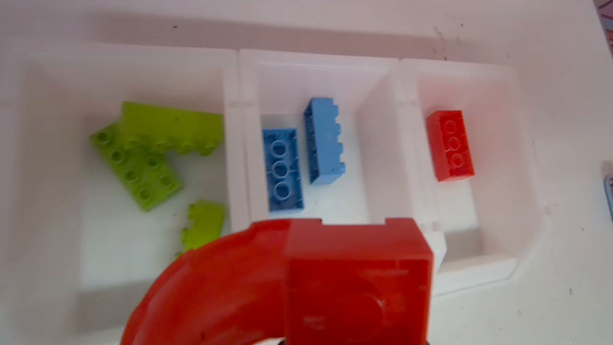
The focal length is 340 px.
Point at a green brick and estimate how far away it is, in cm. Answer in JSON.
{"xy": [145, 175], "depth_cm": 24.5}
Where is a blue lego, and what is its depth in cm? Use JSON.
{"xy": [326, 167], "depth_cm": 27.1}
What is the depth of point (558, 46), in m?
0.463
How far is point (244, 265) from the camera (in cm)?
7.5
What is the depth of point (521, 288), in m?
0.353
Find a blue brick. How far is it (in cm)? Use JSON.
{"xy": [279, 137], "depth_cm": 27.6}
